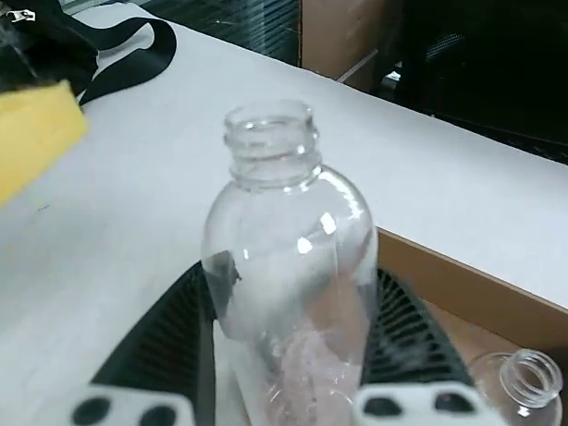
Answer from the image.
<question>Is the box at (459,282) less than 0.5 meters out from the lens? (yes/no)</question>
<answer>yes</answer>
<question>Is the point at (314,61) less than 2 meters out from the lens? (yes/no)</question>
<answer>yes</answer>
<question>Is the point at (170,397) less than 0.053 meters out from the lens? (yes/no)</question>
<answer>no</answer>
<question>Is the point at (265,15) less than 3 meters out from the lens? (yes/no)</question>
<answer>yes</answer>
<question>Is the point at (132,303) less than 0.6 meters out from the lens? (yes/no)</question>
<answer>yes</answer>
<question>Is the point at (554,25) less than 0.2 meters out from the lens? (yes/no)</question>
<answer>no</answer>
